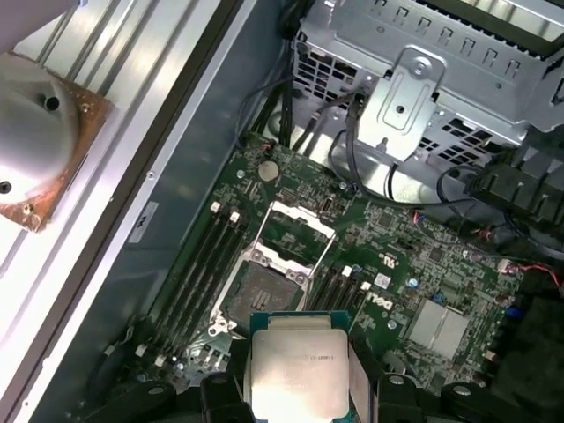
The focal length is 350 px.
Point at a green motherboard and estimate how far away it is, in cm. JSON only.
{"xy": [283, 238], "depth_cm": 33.8}
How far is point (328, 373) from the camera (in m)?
0.151
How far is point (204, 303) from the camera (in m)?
0.330
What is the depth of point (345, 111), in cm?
35.5
